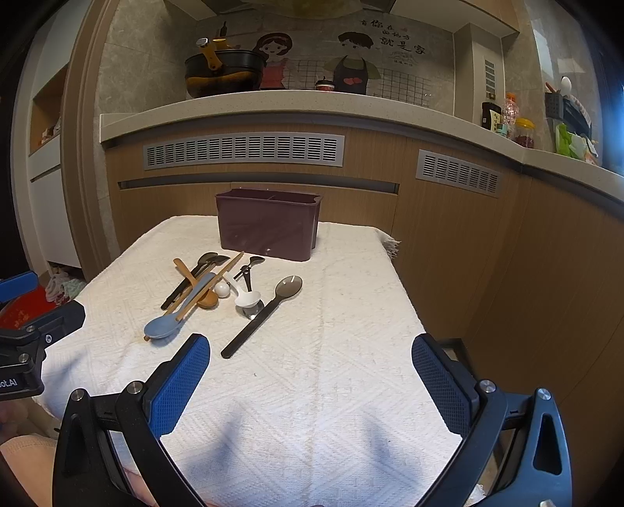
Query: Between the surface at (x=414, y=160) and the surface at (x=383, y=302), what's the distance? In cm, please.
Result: My estimate is 40.3 cm.
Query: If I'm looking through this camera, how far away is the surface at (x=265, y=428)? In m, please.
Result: It's 0.161 m away.
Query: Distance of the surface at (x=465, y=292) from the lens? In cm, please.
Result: Approximately 69.3 cm.
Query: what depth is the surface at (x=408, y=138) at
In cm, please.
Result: Looks like 49.9 cm.
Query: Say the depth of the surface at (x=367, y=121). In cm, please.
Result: It's about 48.9 cm away.
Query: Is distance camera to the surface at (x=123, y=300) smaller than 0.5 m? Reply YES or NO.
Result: YES
